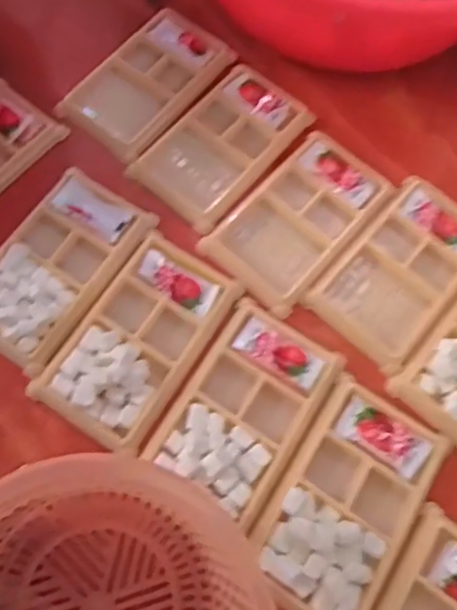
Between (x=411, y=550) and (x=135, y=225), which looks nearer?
(x=411, y=550)

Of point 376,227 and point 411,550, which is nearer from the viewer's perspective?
point 411,550

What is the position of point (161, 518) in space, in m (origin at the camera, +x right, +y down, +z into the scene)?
(-0.038, 0.118, 0.339)

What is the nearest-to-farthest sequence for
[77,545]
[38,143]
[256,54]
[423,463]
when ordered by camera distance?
[77,545] → [423,463] → [38,143] → [256,54]

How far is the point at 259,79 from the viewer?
1.505 feet

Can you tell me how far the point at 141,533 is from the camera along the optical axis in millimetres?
340

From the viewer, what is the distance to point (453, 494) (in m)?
0.38

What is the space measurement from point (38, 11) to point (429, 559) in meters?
0.49

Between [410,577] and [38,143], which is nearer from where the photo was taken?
[410,577]

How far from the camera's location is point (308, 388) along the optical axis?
1.262 ft

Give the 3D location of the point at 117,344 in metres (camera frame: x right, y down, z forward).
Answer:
(-0.072, 0.025, 0.381)

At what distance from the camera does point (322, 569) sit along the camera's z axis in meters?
0.35

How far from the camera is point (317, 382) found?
38.6 centimetres

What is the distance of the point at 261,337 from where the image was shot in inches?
15.54

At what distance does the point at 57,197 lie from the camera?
41.2cm

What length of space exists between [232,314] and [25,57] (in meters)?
0.28

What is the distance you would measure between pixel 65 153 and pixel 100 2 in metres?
0.16

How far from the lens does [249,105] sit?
0.45m

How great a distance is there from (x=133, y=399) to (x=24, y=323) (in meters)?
0.09

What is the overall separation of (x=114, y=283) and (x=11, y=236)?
0.08m

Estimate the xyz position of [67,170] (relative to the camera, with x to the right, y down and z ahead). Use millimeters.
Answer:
(-120, -101, 425)

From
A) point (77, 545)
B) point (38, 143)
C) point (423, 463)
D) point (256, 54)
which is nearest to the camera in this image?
point (77, 545)

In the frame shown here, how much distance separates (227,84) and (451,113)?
0.607ft
